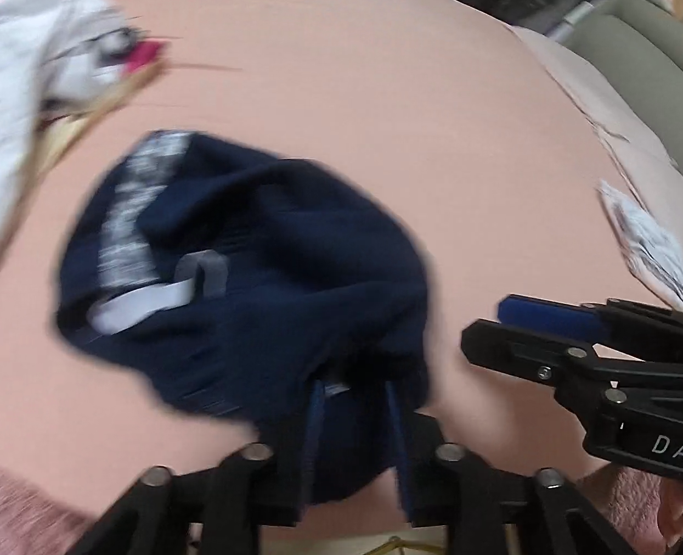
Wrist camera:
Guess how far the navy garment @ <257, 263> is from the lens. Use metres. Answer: 0.185 metres
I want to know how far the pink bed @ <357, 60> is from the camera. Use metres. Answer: 0.387 metres
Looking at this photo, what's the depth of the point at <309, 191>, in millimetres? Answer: 191 millimetres
